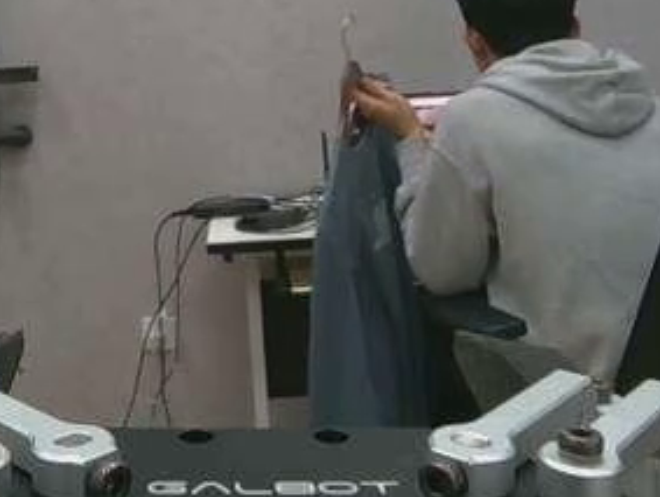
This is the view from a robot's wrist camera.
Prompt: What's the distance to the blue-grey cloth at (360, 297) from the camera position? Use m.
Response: Estimated at 1.40m.

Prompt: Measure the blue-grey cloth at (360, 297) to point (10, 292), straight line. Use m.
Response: Around 1.23m.

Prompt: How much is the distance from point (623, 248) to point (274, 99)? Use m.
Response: Approximately 1.15m.

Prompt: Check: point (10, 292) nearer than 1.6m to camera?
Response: No

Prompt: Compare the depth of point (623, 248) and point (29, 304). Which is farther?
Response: point (29, 304)

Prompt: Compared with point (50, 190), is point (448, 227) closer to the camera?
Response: Yes

